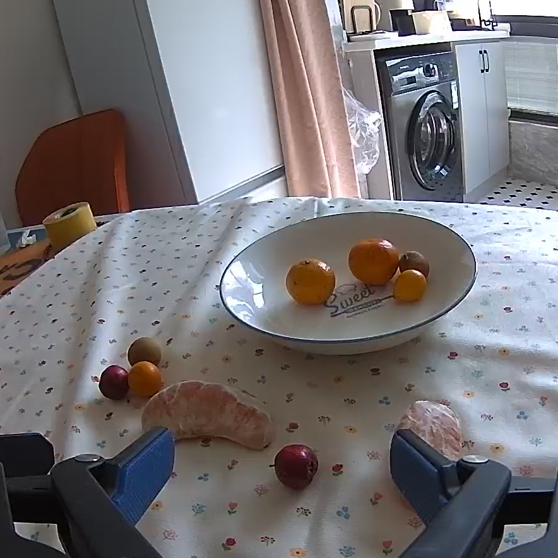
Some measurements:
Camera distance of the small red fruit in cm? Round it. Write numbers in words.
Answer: twenty-five centimetres
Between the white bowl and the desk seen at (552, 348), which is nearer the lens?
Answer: the desk
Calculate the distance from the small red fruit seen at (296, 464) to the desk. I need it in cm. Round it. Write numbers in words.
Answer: twenty centimetres
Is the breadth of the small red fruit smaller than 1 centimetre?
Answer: nope
